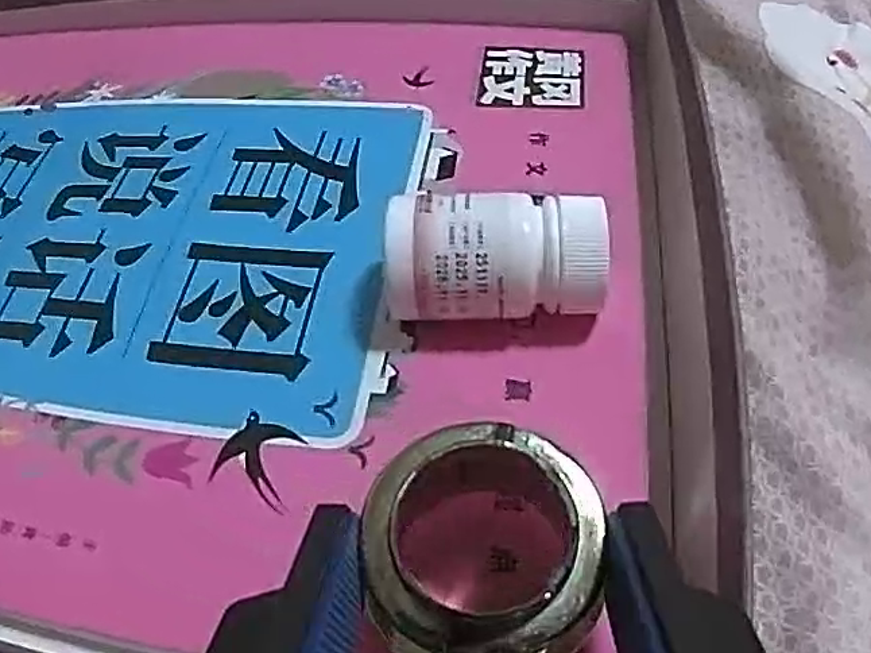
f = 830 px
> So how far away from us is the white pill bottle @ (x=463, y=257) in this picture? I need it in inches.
6.5 in
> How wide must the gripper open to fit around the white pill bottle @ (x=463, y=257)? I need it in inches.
1.0 in
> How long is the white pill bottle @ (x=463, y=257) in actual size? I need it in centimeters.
4.6 cm
